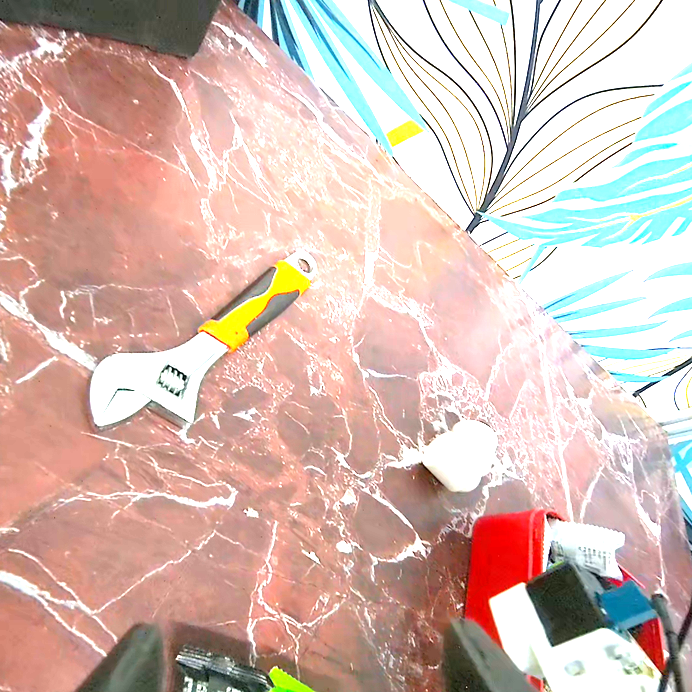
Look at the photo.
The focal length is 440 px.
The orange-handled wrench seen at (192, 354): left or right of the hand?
left

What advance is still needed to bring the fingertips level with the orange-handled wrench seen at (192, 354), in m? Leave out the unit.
0.181

